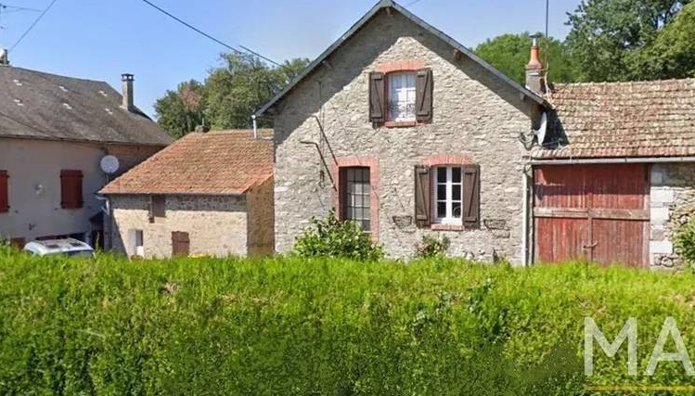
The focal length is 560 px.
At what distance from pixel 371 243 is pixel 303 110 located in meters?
4.23

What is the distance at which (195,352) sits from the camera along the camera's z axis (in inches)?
158

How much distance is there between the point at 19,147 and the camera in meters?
21.0

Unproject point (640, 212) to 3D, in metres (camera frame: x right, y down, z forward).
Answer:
(5.69, 0.29, 10.23)

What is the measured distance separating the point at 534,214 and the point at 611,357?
894cm

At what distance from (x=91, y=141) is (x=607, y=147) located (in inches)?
778

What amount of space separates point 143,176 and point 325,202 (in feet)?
27.1

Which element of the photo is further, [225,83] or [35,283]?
[225,83]

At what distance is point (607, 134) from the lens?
35.5ft

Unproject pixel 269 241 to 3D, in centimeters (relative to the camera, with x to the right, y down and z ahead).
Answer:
(-236, 135, 1793)

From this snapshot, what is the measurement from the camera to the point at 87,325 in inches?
173

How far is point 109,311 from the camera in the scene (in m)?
4.31

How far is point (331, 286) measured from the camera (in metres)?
3.82

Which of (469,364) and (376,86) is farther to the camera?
(376,86)

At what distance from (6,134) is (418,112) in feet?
48.5

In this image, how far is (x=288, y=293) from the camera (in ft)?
12.7

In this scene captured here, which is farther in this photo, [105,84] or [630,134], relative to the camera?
[105,84]

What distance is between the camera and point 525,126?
460 inches

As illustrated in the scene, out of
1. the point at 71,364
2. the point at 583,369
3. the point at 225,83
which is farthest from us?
the point at 225,83

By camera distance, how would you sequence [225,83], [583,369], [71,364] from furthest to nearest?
1. [225,83]
2. [71,364]
3. [583,369]

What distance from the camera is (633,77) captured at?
25.5 meters

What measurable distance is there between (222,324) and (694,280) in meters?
3.05

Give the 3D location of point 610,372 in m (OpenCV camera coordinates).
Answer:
(1.44, 0.96, 2.92)
